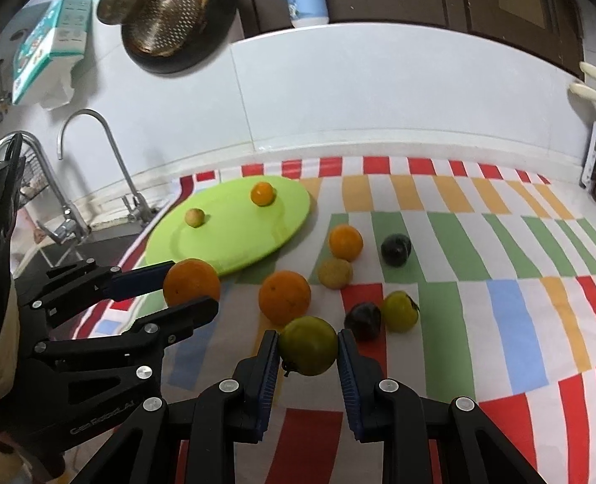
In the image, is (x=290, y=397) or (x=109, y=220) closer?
(x=290, y=397)

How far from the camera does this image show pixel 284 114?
1.273 feet

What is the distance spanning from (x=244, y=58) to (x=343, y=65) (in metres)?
0.15

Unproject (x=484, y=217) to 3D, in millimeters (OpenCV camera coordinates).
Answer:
(229, -37, 259)

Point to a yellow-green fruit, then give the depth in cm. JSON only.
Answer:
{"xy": [399, 310], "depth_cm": 16.2}

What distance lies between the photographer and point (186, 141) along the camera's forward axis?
434 millimetres

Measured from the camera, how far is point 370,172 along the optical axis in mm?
384

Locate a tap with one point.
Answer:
(117, 149)

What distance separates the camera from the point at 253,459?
0.12m

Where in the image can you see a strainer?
(165, 17)

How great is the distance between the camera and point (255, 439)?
58 millimetres

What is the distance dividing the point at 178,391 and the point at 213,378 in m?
0.03

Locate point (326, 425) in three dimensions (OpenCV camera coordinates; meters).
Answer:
(0.017, 0.111, 0.129)

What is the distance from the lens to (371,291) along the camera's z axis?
206mm

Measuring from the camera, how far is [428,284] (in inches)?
7.88

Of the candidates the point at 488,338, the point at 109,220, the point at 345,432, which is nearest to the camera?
the point at 345,432

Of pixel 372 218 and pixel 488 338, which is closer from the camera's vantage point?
pixel 488 338

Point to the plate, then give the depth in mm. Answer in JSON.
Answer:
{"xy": [237, 235], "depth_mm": 300}

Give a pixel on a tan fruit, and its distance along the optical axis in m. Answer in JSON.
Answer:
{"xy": [335, 273], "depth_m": 0.206}

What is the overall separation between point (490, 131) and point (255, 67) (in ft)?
1.34

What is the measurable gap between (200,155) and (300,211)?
0.919 feet

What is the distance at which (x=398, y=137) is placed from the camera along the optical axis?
0.38 meters
